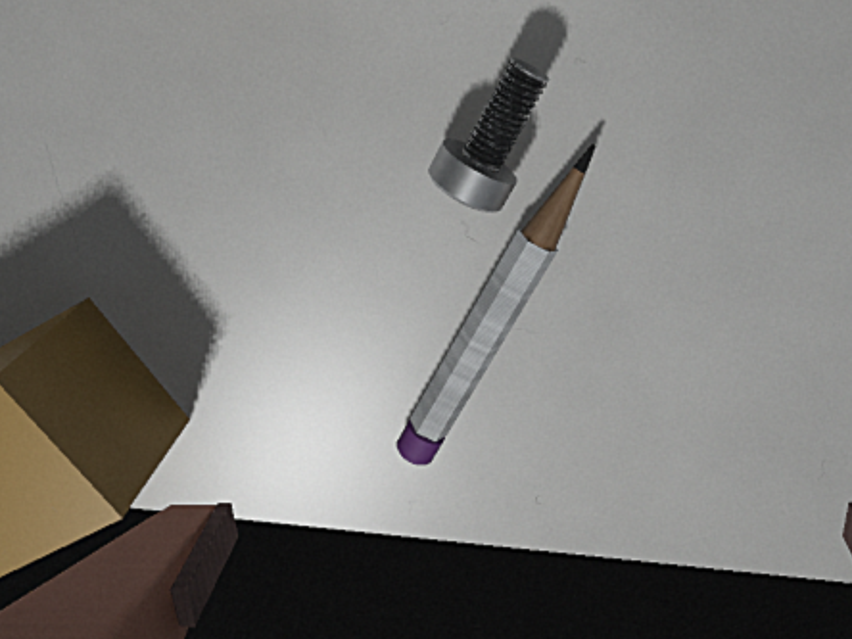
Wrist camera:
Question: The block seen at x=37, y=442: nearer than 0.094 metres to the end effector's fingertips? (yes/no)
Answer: no

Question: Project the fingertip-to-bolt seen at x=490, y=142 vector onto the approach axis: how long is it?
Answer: roughly 0.082 metres

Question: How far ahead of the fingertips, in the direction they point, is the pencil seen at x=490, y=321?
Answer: roughly 0.086 metres

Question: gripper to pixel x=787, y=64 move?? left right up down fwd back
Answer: 0.056 metres to the right, 0.051 metres up, 0.096 metres forward

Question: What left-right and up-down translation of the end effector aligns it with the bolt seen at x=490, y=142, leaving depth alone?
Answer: 0.010 metres to the left, 0.036 metres up

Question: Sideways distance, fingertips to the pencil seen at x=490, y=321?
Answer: 0.011 metres to the left

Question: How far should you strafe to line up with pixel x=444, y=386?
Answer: 0.023 metres to the left

